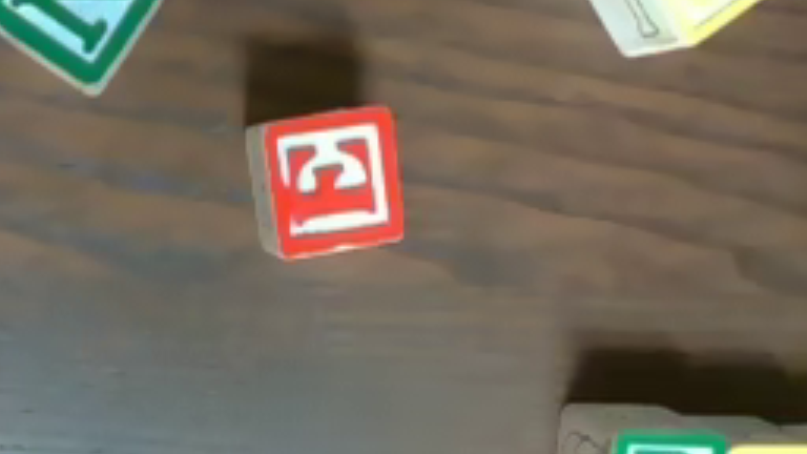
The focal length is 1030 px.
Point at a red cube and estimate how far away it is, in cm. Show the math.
Position in the image: (326, 181)
Edge pixels: (318, 114), (340, 251)
Size in pixels = sqrt((340 - 318)^2 + (251 - 114)^2) = 139 px
Real size ≈ 3.0 cm
Distance = focal length * real size / size in pixels = 1030 * 3.0 / 139 = 22.2 cm
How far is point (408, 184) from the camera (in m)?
0.260
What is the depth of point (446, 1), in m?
0.255
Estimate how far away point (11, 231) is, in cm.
24.8
